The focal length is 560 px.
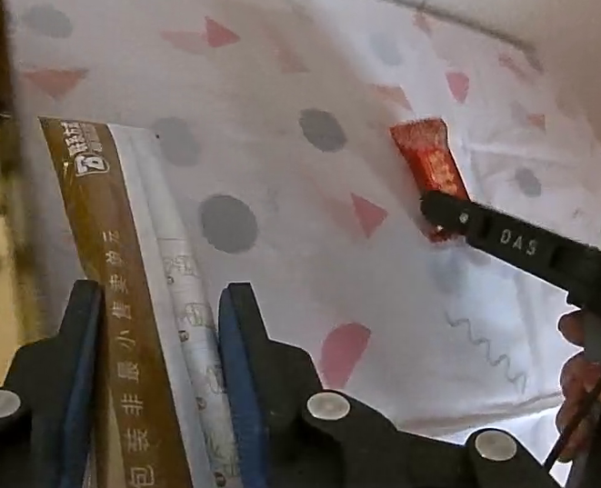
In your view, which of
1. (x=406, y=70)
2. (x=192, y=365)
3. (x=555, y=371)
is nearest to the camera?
(x=192, y=365)

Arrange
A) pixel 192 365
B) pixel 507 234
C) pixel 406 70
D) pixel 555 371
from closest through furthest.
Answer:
pixel 192 365 < pixel 507 234 < pixel 555 371 < pixel 406 70

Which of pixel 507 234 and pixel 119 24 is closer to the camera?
pixel 507 234

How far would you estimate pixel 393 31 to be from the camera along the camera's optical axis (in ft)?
1.343

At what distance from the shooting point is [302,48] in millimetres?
349

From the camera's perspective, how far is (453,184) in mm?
328

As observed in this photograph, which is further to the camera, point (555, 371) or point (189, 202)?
point (555, 371)

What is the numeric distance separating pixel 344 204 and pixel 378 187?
0.030 m

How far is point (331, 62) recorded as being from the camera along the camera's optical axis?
35.6 cm

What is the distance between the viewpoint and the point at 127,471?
0.092 meters

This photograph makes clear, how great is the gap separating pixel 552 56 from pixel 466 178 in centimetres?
32.3

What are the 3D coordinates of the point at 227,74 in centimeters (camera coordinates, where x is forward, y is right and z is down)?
(30.8, -4.0, -9.7)

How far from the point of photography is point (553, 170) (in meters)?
0.422

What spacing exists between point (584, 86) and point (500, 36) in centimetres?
20.9

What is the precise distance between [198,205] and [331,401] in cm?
18.7

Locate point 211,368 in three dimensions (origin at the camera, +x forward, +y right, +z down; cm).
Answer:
(11.1, -1.7, 2.6)

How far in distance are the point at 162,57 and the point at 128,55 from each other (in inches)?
0.78

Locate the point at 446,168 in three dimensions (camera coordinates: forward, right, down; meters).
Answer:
(0.333, 0.091, -0.043)

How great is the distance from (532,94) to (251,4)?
27.7cm

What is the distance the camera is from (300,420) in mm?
82

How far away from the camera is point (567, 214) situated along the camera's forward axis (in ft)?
1.331

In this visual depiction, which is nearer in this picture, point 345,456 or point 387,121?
point 345,456

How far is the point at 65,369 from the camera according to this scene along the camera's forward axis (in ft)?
0.280
